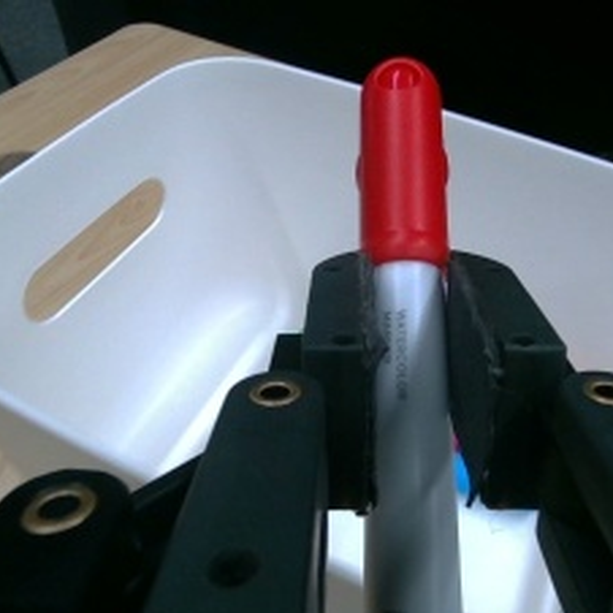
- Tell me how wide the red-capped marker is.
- ~19 millimetres
